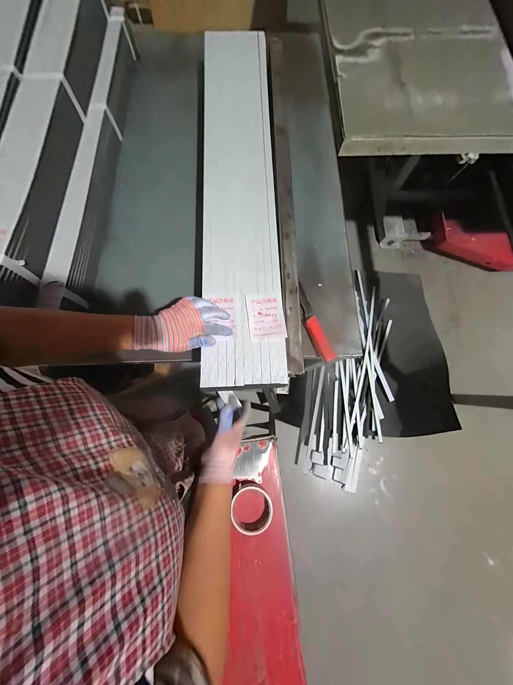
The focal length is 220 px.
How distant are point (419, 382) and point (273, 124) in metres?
1.338

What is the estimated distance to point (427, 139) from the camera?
2.247 feet

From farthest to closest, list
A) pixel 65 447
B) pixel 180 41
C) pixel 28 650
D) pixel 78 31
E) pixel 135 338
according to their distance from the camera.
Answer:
1. pixel 180 41
2. pixel 78 31
3. pixel 135 338
4. pixel 65 447
5. pixel 28 650

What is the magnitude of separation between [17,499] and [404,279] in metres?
1.710

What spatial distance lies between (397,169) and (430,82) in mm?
688

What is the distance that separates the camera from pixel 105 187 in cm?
60.8

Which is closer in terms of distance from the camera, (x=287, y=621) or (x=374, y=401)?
(x=287, y=621)

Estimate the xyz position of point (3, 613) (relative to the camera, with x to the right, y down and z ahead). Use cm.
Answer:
(-14.7, 15.7, 12.9)

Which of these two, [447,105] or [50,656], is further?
[447,105]

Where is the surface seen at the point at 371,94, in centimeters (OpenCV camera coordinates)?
(39.4, -84.8, 76.1)

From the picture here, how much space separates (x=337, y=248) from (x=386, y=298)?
39.29 inches

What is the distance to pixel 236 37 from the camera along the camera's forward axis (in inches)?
25.12

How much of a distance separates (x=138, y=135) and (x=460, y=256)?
73.65 inches

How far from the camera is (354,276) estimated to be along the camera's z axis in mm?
1447

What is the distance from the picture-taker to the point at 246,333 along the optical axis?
46.5 centimetres

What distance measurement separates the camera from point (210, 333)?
0.434 m

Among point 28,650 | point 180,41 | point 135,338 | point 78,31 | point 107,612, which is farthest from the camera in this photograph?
point 180,41

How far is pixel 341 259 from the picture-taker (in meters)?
0.620

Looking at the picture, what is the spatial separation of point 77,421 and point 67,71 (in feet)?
2.693

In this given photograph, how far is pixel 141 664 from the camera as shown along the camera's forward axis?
0.167 metres

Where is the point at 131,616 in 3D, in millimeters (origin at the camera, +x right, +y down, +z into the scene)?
(-95, 209, 170)

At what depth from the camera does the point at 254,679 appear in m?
0.423

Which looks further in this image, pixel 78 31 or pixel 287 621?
pixel 78 31
